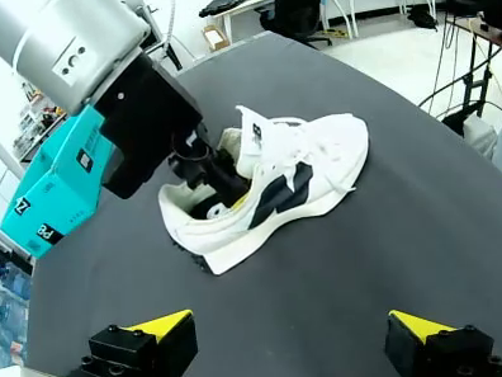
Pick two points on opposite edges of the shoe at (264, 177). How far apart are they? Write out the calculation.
Physical span ~ 14.1 cm
Opposite edges: (221, 137), (306, 216)
Apparent span = sqrt((306 - 221)**2 + (216 - 137)**2) = 116 px
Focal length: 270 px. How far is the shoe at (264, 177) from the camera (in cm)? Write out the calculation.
Depth = focal length * physical span / apparent span = 270 * 14.1 / 116 = 32.8 cm
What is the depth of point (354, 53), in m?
2.255
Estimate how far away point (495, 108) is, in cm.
137.0
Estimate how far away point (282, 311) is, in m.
0.277
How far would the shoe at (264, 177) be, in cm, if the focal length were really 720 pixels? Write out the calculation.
Depth = focal length * physical span / apparent span = 720 * 14.1 / 116 = 87.5 cm
